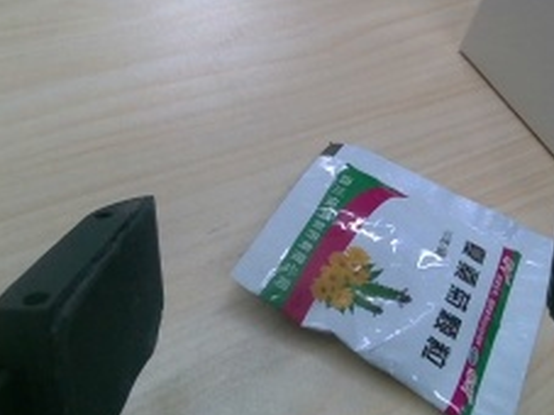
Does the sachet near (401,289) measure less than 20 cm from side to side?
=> Yes.
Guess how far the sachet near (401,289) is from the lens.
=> About 15.4 cm from the camera.
